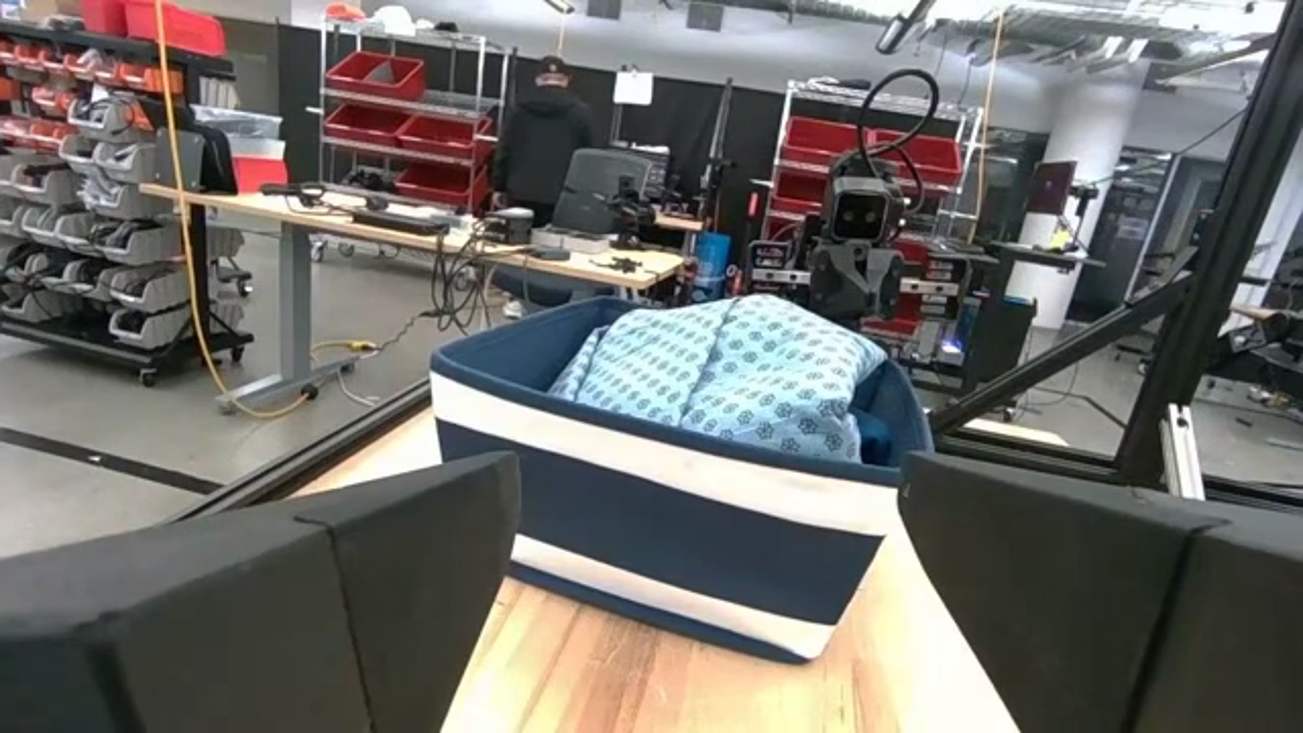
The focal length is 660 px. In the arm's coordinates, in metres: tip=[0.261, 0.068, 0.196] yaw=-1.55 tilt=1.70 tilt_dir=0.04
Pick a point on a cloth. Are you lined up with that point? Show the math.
Cloth: pixel (740, 369)
Where the gripper would land if lowered straight down: below the picture
Gap right in the picture ~ 0.045 m
Gap up in the picture ~ 0.308 m
Picture right, in the arm's axes = (cos(yaw), sin(yaw)) = (cos(-1.55), sin(-1.55)) = (0.021, -1.000)
Picture up, in the arm's axes = (-sin(yaw), cos(yaw)) = (1.000, 0.021)
Move = gap right * picture right + gap up * picture up = 0.045 * (0.021, -1.000) + 0.308 * (1.000, 0.021) = (0.309, -0.039) m
Goal = tip + move = (0.261, 0.068) + (0.309, -0.039) = (0.570, 0.029) m
Length of the move = sqrt(0.309**2 + (-0.039)**2) = 0.311 m
Lined up (within 0.02 m)? 0.311 >= 0.02, so no
